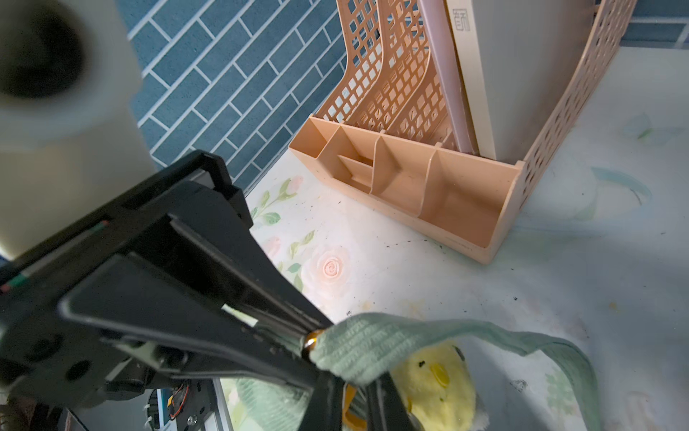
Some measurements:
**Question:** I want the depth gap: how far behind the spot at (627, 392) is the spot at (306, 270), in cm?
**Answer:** 20.4

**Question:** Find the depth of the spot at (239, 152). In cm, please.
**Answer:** 59.7

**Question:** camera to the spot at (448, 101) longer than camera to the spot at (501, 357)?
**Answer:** no

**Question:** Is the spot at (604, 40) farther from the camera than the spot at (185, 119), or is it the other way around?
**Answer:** spot at (185, 119)

